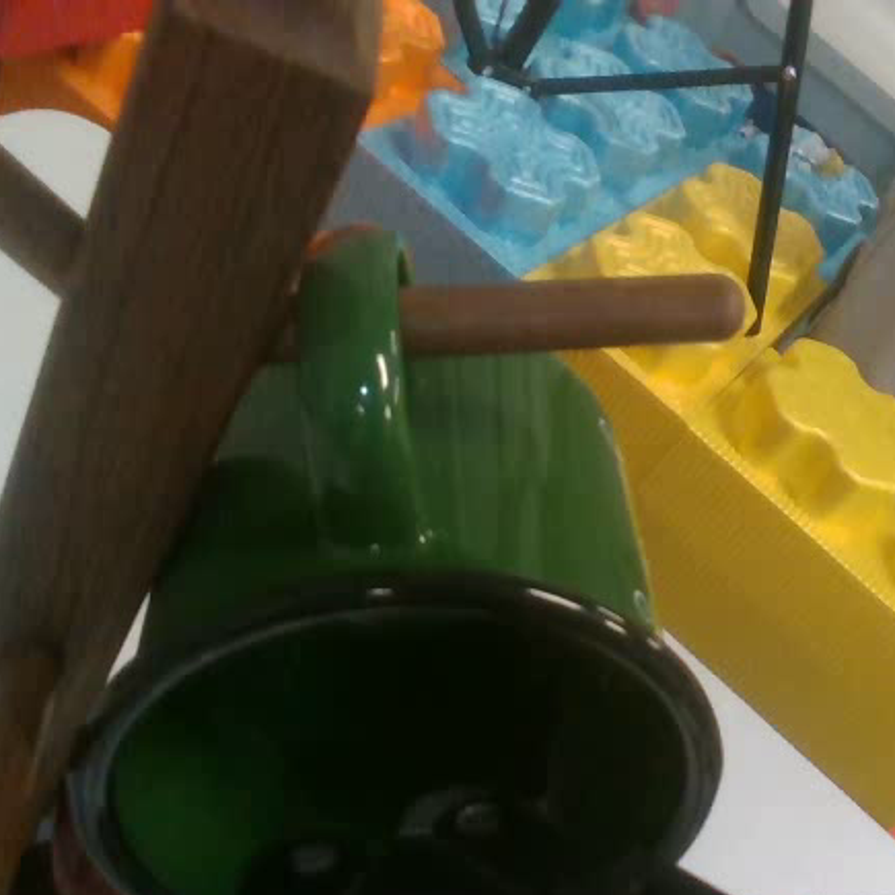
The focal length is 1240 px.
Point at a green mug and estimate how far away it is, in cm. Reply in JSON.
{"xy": [441, 503], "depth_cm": 16.6}
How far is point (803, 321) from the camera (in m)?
1.02
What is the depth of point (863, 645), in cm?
83.7
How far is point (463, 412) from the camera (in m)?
0.18
